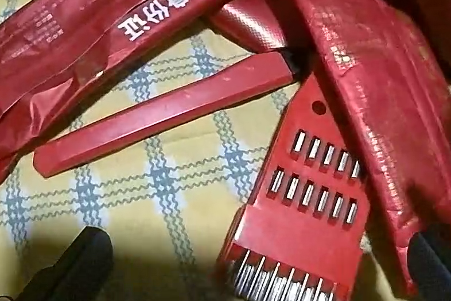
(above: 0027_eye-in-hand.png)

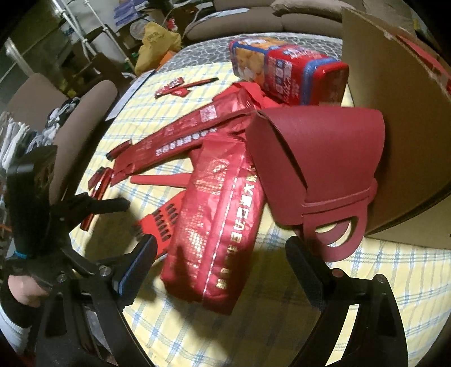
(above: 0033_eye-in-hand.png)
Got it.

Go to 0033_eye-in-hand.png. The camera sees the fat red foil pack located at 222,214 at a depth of 148 mm.
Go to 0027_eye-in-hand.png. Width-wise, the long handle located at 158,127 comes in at 13 mm.
